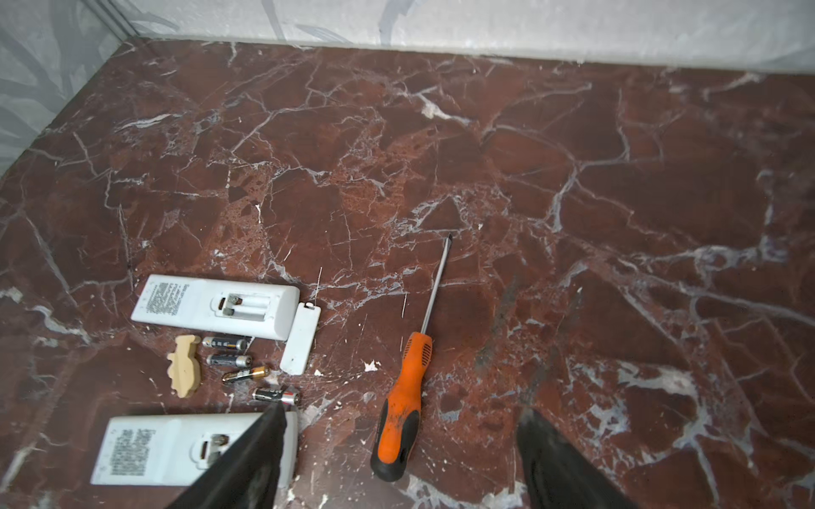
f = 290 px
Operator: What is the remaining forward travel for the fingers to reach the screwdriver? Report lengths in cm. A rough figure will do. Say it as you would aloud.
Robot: Seven centimetres
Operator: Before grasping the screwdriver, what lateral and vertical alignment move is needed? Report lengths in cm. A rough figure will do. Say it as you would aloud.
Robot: Right: zero centimetres, down: eleven centimetres
